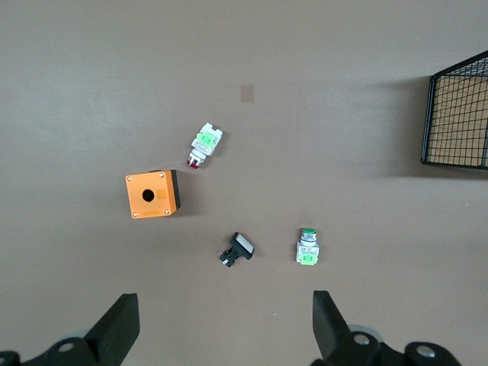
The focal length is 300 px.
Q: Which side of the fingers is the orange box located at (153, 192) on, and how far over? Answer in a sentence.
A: It comes to 15.1 cm to the left.
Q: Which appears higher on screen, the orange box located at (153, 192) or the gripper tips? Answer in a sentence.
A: The orange box located at (153, 192) is higher in the photo.
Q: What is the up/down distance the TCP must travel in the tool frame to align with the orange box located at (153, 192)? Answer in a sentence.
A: I'd say 2.1 cm up.
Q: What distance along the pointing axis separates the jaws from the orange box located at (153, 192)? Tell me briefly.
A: 35.0 cm in the pointing direction.
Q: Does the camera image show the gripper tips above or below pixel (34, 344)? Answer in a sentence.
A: In the camera image, the gripper tips are above pixel (34, 344).
